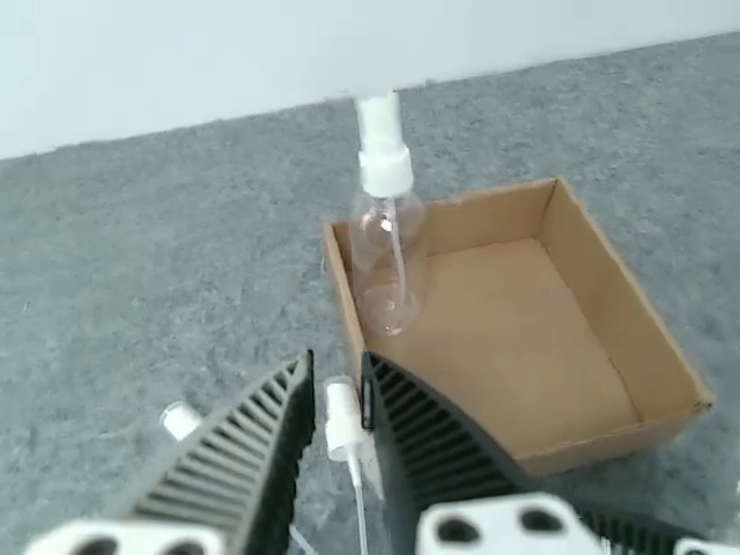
**Does the gap between the lens and point (386,383) exceed 0.05 m?**
Yes

**How far away does point (591,372) sit from the point where this was shot?**
About 0.324 m

**Compute the depth of point (732,191) in camera coordinates.**
About 0.412 m

**Camera-to-point (482,458) range?**
About 0.088 m

**What distance is there between point (732,191) and point (456,300)?**
About 0.249 m

**Give me the direct distance from point (482,458) to point (591,372).**
About 0.264 m

**i need the depth for point (456,300)**
About 0.356 m

**How far into the scene is point (19,205), counting from the camera?**
About 0.419 m

